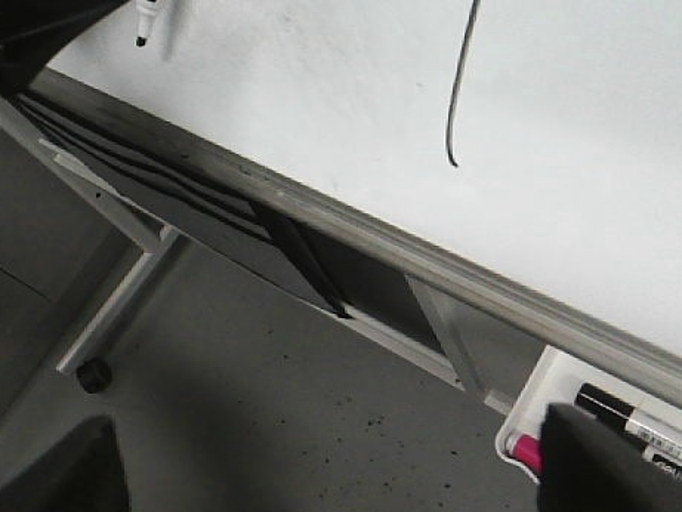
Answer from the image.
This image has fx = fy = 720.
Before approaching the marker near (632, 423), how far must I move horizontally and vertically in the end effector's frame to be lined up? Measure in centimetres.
To line the gripper up with the marker near (632, 423) in its own frame, it should move 17.8 centimetres to the right and 15.8 centimetres down.
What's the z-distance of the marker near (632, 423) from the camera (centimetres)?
I'd estimate 41.7 centimetres.
